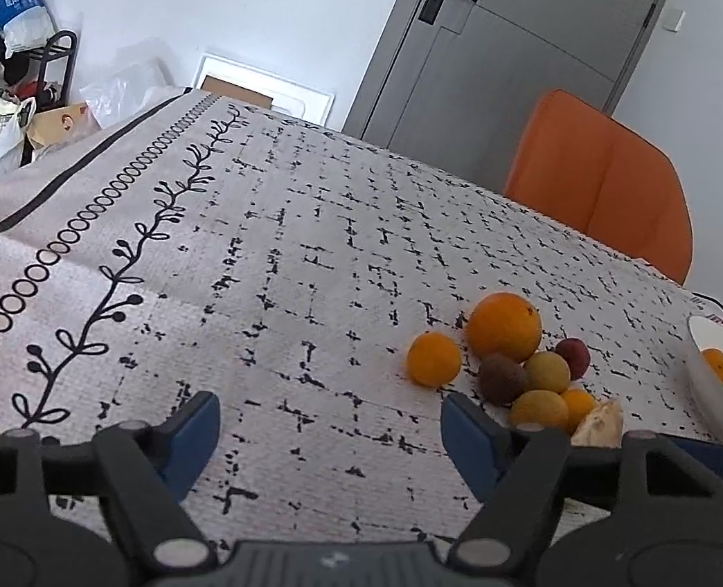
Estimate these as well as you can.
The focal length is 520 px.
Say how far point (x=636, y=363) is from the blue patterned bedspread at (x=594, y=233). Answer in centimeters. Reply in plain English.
No blue patterned bedspread in view, so I can't say.
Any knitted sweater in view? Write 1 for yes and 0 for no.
0
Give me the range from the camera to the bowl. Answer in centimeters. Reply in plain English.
It's 30.7 cm away.
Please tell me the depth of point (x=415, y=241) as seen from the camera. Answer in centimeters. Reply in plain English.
35.7 cm, roughly.
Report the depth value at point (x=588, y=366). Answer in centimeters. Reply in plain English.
About 28.8 cm.
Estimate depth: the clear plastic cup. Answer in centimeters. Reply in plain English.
I can't see the clear plastic cup here.
